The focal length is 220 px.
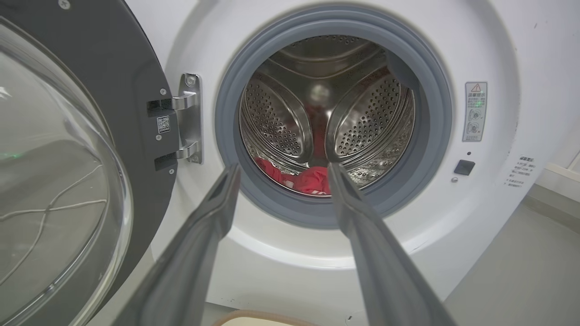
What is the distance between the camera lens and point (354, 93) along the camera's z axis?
0.665 meters

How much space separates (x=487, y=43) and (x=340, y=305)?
52.1 centimetres

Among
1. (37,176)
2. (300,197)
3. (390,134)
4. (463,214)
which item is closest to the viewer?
(37,176)

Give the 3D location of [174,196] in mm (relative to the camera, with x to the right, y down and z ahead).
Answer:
(-198, 69, 391)

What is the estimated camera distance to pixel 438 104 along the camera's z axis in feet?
0.947

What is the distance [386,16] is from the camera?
0.840 ft

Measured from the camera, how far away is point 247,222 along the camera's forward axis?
0.423m

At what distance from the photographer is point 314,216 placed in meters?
0.401

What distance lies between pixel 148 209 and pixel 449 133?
0.429 metres

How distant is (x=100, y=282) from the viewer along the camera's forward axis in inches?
7.88

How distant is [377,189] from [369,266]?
369 mm

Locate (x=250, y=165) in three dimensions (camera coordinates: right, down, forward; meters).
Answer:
(-0.071, 0.015, 0.429)

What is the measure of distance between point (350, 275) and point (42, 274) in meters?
0.442

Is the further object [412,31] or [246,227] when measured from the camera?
[246,227]

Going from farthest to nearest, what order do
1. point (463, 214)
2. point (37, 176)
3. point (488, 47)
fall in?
1. point (463, 214)
2. point (488, 47)
3. point (37, 176)

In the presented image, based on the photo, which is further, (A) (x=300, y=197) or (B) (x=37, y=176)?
(A) (x=300, y=197)

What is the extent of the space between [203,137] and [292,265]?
0.953 feet

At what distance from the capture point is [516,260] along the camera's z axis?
821mm

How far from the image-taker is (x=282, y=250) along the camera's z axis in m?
0.439

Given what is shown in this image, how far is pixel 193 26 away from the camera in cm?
28.0

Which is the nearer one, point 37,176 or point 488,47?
point 37,176

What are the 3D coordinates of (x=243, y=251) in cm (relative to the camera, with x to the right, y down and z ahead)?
(-8.5, 18.1, 43.0)

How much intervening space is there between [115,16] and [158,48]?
87 mm
